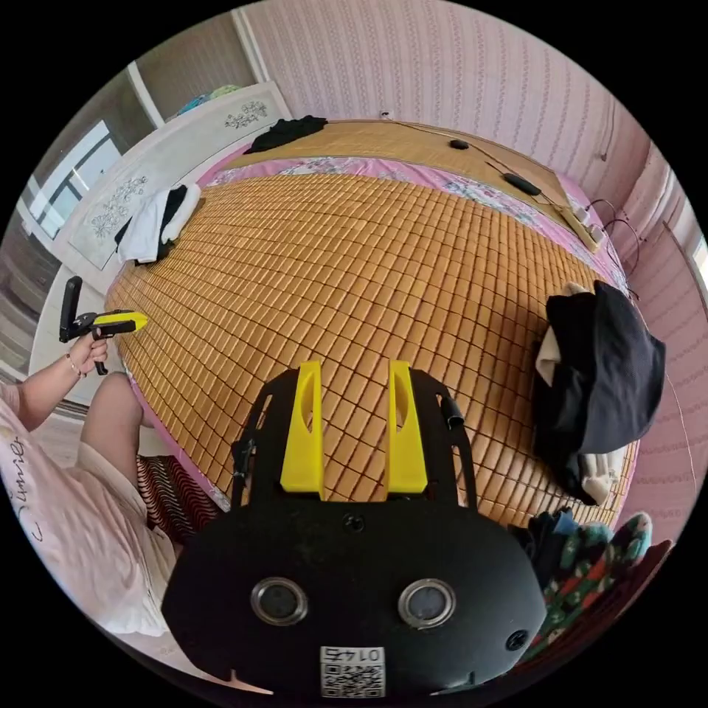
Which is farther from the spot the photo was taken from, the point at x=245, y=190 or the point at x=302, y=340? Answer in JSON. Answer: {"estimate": "point at x=245, y=190"}
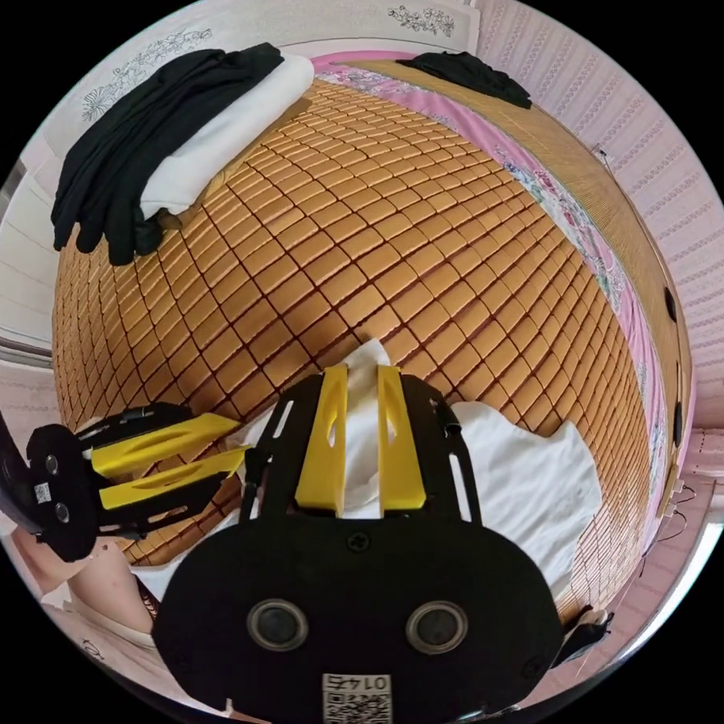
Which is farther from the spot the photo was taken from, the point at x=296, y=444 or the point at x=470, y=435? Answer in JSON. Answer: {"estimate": "point at x=470, y=435"}
